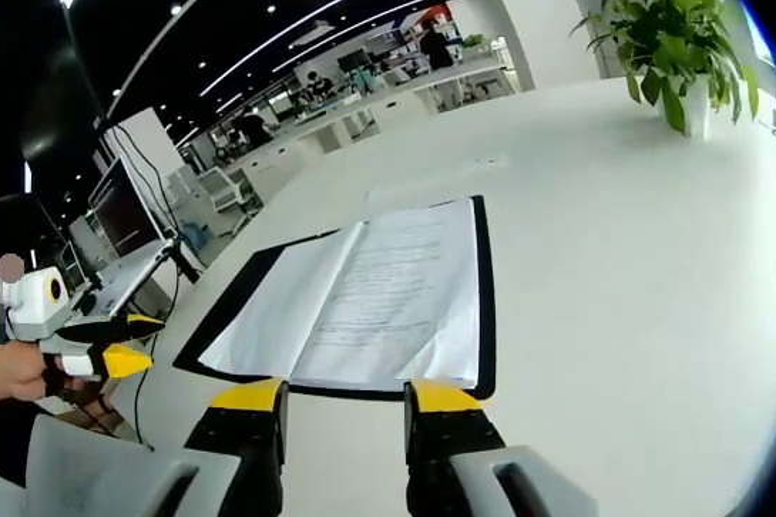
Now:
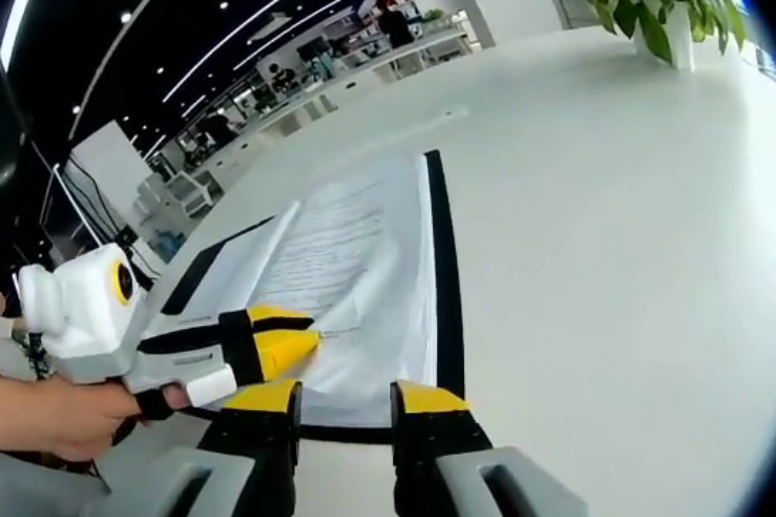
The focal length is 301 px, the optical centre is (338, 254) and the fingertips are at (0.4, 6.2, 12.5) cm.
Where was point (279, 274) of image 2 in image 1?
[353, 280]
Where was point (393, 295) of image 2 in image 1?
[450, 307]
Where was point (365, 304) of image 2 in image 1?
[429, 311]
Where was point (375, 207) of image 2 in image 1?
[432, 238]
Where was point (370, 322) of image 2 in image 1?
[433, 329]
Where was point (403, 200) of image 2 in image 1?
[455, 235]
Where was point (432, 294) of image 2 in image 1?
[477, 311]
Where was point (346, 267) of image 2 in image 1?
[412, 280]
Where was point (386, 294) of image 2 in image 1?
[445, 305]
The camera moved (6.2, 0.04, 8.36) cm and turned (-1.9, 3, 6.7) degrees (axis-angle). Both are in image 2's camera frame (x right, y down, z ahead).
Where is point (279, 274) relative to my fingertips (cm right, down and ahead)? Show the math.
In image 1: (353, 280)
Lens distortion: small
With the camera's turn undone = (353, 280) rotated by (1.9, -3, -6.7) degrees = (340, 269)
Shift in x = 340 - 279 = 61 px
Pixels from centre = 340 - 338 = 2 px
Depth = (focal length * move right - pixels from centre * move ahead) / shift = (301 * 6.2 - 2 * 8.36) / 61 = (1866.2 - 16.72) / 61 = 1849.48 / 61 = 30.3 cm
Right of the camera = (x - centre x) * depth / focal length = (279 - 338) * 30.3 / 301 = -5.9 cm
Down from the camera = (y - centre y) * depth / focal length = (274 - 254) * 30.3 / 301 = 2.0 cm
Offset = (right, down, depth) - fingertips = (-5.9, 2.0, 30.3) - (0.4, 6.2, 12.5) = (-6.3, -4.2, 17.8) cm
Would the fingertips close on that exact spot? no
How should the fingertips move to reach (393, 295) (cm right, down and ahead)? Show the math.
In image 1: (450, 307)
Lens distortion: too large to triangulate
Depth ≈ 19.4 cm
Right of the camera = (x - centre x) * depth / focal length = (393 - 338) * 19.4 / 301 = 3.5 cm
Down from the camera = (y - centre y) * depth / focal length = (295 - 254) * 19.4 / 301 = 2.6 cm
Offset = (right, down, depth) - fingertips = (3.5, 2.6, 19.4) - (0.4, 6.2, 12.5) = (3.1, -3.6, 6.9) cm
Would the fingertips close on that exact spot? no
